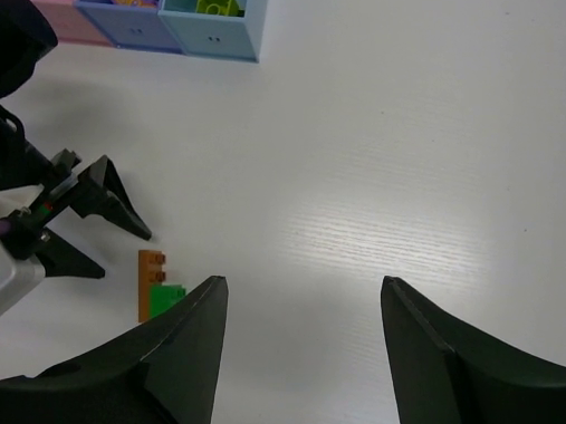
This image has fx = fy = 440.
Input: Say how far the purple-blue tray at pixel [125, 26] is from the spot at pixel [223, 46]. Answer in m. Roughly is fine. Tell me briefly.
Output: The distance from the purple-blue tray at pixel [125, 26] to the spot at pixel [223, 46] is 0.09m.
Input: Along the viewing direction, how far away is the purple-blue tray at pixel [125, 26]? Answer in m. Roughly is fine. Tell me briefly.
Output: The purple-blue tray at pixel [125, 26] appears at a camera distance of 0.41m.
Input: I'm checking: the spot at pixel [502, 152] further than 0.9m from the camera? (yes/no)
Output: No.
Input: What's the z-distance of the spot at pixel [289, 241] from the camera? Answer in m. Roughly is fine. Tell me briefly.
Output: From the viewpoint of this photo, the spot at pixel [289, 241] is 0.41m away.
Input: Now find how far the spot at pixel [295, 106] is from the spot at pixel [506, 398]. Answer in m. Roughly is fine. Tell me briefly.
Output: Going straight from the spot at pixel [506, 398] to the spot at pixel [295, 106] covers 0.39m.
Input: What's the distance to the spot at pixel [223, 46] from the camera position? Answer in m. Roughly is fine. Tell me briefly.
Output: Seen from the camera, the spot at pixel [223, 46] lies at a depth of 0.41m.
